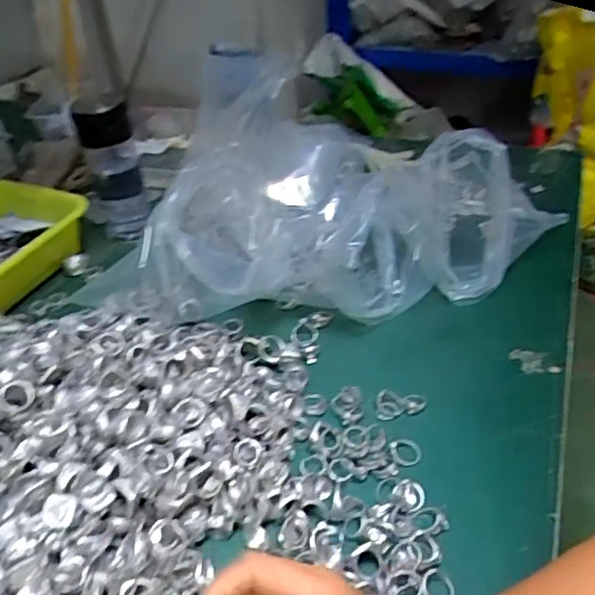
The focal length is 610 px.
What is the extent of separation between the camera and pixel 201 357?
540 millimetres

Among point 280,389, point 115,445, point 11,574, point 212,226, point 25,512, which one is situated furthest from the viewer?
point 212,226

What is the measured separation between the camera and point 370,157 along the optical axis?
2.896 feet

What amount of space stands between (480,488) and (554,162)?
0.577m

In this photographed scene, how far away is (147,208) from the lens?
0.869m

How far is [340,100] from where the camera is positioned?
1.710 m

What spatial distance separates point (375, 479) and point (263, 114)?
0.487 meters

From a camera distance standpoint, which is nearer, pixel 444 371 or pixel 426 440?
pixel 426 440

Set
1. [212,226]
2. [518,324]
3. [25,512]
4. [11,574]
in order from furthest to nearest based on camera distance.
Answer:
[212,226] → [518,324] → [25,512] → [11,574]

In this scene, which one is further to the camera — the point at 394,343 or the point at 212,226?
the point at 212,226

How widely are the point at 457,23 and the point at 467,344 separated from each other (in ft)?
4.660

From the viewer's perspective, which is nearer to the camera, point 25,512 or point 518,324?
point 25,512

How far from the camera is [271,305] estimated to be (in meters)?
0.668

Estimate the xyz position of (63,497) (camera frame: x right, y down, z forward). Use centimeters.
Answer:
(-16.0, 13.6, 41.5)

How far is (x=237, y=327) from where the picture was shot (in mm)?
657

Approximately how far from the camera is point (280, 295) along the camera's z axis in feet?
2.205

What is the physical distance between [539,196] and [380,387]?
16.15 inches

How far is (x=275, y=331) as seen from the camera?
0.657 metres

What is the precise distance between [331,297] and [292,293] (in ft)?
0.149

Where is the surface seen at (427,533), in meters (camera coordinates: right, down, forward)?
(0.096, 0.173, 0.447)

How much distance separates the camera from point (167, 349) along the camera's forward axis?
0.553 metres

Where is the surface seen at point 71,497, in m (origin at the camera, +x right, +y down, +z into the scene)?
(-0.154, 0.137, 0.416)

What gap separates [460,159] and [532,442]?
0.964 ft
